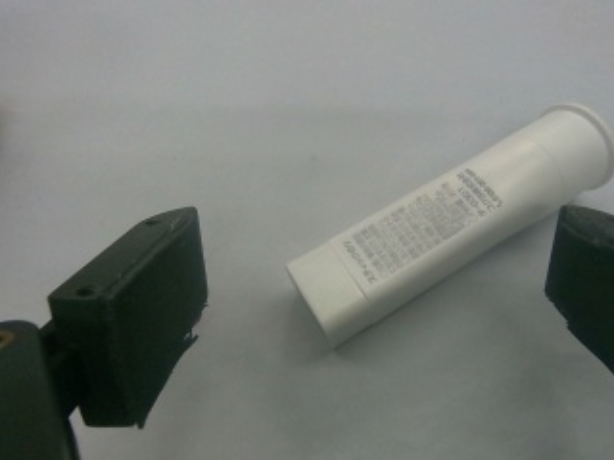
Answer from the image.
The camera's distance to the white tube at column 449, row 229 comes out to 9 centimeters.
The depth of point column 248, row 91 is 15 centimeters.
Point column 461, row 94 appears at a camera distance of 14 centimeters.
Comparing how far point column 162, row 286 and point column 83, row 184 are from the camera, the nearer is point column 162, row 286.
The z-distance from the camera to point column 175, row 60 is 16 centimeters.
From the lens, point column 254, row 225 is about 12 centimeters away.
